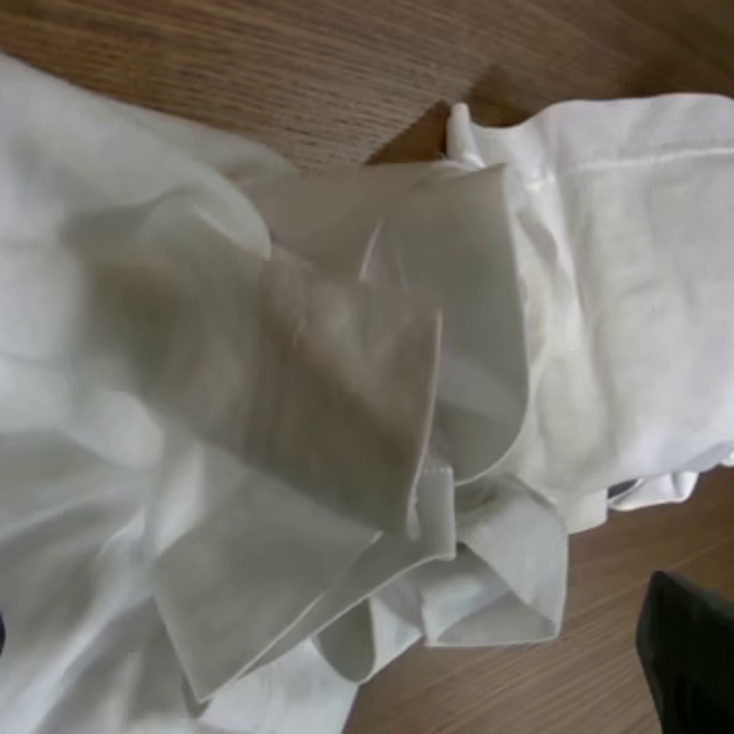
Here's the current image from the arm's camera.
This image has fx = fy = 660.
Measured from the fingertips, the white cloth at pixel (90, 357) is 7.8 cm away.
